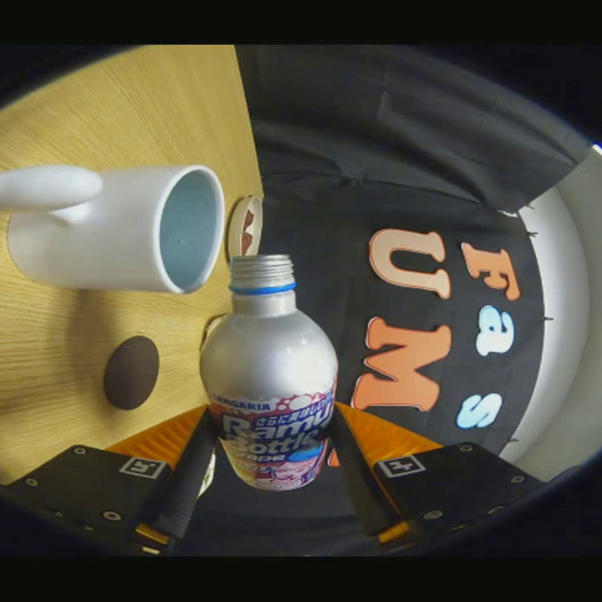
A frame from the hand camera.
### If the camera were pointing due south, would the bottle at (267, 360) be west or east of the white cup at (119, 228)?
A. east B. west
B

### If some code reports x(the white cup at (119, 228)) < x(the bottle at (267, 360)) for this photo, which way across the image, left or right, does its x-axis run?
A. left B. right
B

